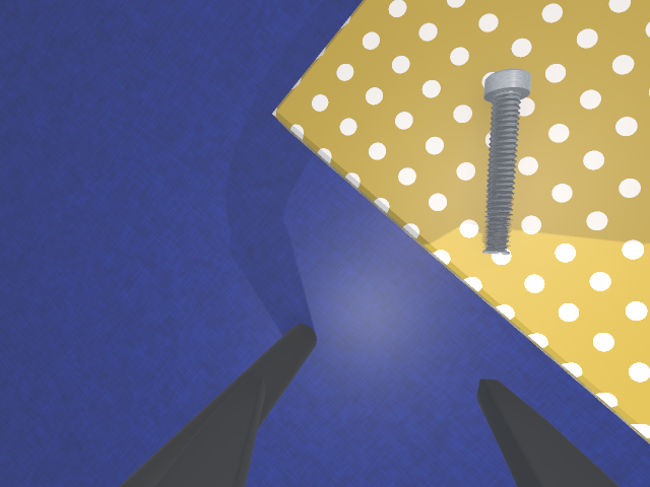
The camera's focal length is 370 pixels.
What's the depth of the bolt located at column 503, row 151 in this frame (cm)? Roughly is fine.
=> 13 centimetres.
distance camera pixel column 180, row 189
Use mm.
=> 1157 millimetres.
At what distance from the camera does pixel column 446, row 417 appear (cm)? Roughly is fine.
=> 103 centimetres.
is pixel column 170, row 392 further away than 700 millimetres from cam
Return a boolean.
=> True
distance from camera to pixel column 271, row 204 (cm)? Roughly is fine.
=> 111 centimetres.
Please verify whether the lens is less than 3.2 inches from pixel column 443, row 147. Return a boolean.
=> False
